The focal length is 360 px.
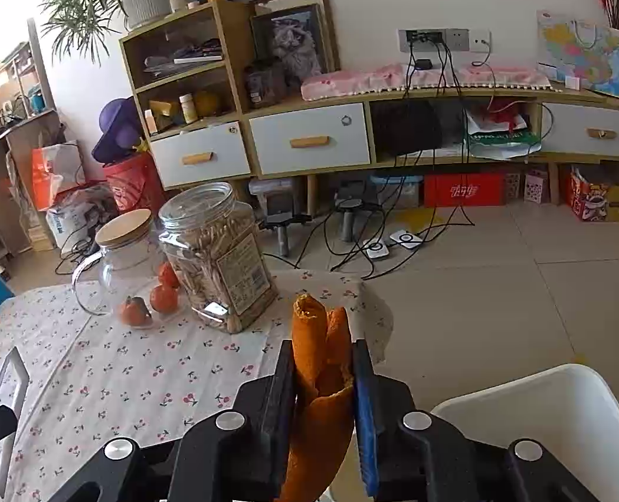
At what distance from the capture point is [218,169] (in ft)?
3.966

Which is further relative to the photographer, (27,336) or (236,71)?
(236,71)

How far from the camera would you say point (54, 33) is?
1.239 meters

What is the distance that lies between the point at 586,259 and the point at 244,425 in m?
1.086

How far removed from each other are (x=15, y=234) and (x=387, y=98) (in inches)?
88.93

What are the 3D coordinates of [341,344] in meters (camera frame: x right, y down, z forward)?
(0.009, 0.027, 0.103)

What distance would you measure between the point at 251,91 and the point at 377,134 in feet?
1.436

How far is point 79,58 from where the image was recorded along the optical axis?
4.316ft

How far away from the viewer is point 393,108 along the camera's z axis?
1.051 meters

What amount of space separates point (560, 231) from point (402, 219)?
20.71 inches

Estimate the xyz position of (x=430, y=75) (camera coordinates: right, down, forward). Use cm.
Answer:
(35.9, -53.5, 96.8)

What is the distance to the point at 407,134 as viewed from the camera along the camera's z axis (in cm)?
106.4

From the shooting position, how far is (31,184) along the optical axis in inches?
57.82

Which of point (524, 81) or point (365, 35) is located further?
point (365, 35)

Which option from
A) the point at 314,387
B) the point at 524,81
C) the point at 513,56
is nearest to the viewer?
the point at 314,387

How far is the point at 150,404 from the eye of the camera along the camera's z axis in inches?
13.13

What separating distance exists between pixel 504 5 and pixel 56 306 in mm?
1547

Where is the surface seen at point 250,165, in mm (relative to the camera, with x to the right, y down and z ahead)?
(-198, -285, 1187)

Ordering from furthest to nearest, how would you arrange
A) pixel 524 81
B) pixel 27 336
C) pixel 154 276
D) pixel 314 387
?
pixel 524 81 > pixel 27 336 > pixel 154 276 > pixel 314 387

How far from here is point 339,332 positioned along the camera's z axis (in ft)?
0.340

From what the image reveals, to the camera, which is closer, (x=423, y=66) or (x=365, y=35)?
(x=423, y=66)

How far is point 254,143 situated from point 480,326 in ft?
2.830

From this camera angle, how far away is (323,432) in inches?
3.60
